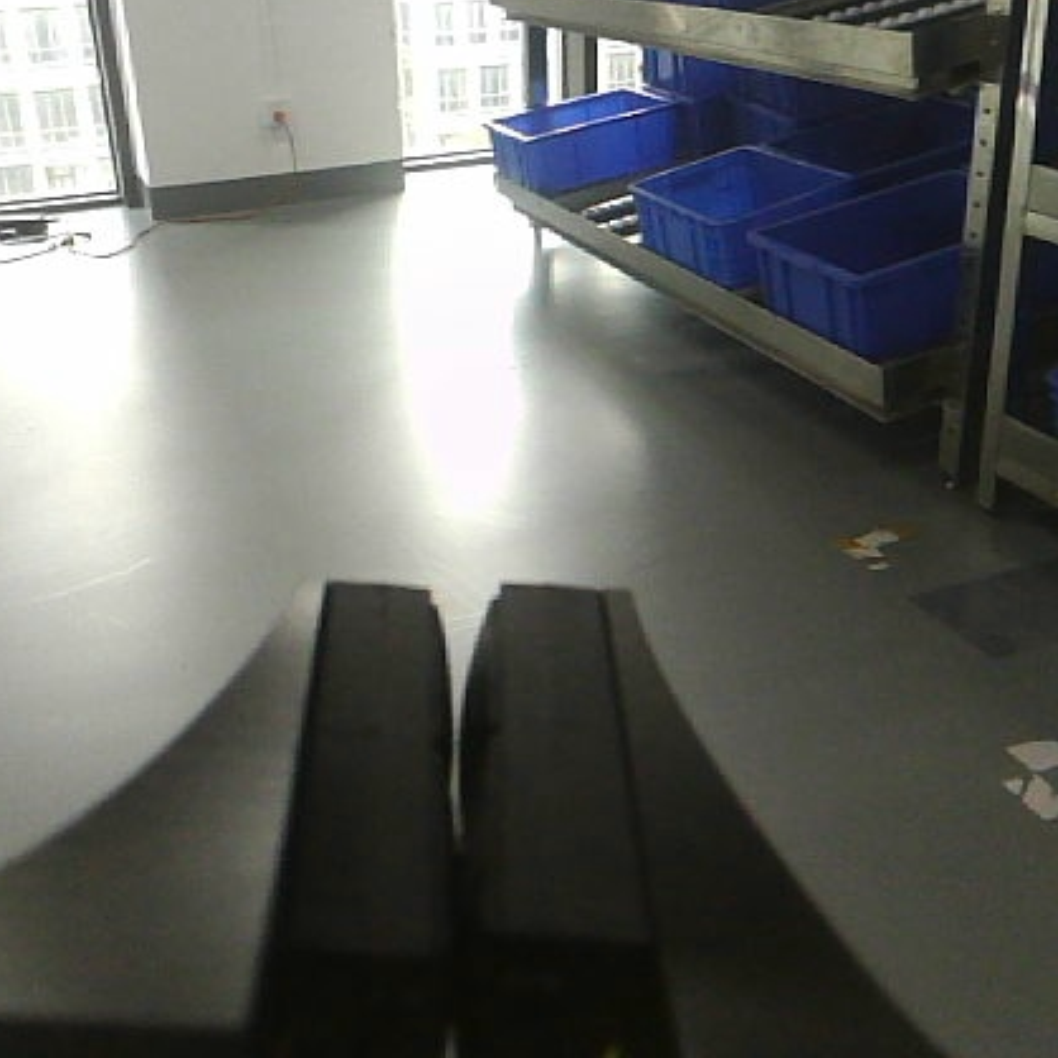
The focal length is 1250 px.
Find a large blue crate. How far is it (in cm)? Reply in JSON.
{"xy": [623, 132], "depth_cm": 305.3}
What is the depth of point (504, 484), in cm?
214.4
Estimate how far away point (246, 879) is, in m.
0.07
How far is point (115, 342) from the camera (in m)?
2.88
